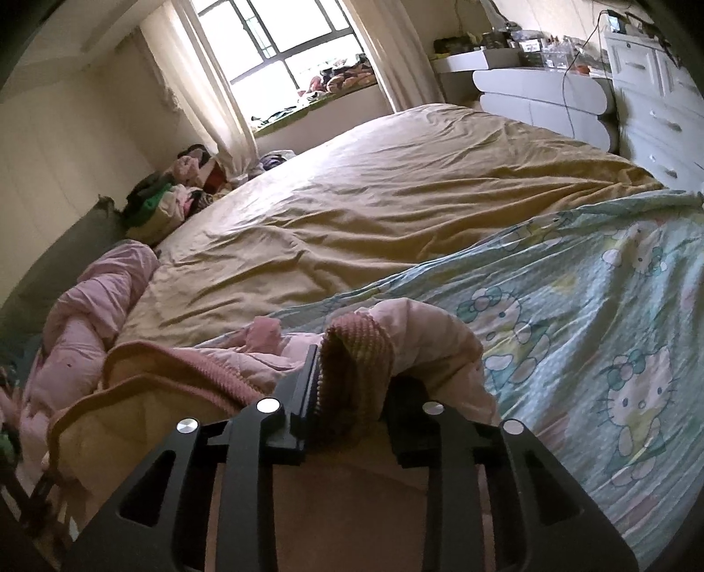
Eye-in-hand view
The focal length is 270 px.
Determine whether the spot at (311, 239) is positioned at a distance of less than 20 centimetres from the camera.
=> no
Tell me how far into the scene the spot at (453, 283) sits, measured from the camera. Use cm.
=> Somewhere near 27.2 centimetres.
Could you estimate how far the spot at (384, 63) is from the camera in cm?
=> It's 165.7 centimetres away.
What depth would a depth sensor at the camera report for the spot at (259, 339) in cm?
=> 29.3 centimetres.
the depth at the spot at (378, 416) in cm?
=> It's 7.8 centimetres away.
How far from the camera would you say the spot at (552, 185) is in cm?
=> Estimated at 30.2 centimetres.
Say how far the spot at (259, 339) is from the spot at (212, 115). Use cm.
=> Around 235.2 centimetres, point to point.
